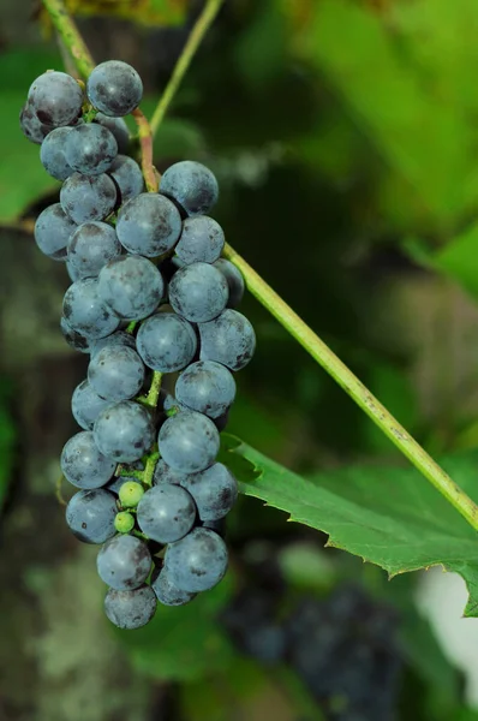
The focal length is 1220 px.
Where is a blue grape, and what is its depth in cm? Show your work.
Location: (131, 286)
Opposite edges: (107, 263), (154, 310)
Apparent size = √((154 - 107)² + (310 - 263)²) = 66 px
Physical size ≈ 1.5 cm
Distance from the camera = focal length · physical size / apparent size = 1220 · 1.5 / 66 = 27.7 cm
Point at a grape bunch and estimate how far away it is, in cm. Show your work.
Location: (136, 344)
Opposite edges: (102, 65), (174, 603)
Apparent size = √((174 - 102)² + (603 - 65)²) = 543 px
Physical size ≈ 12.7 cm
Distance from the camera = focal length · physical size / apparent size = 1220 · 12.7 / 543 = 28.5 cm
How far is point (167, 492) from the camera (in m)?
0.277
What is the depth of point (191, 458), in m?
0.275
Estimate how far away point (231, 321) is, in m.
0.291
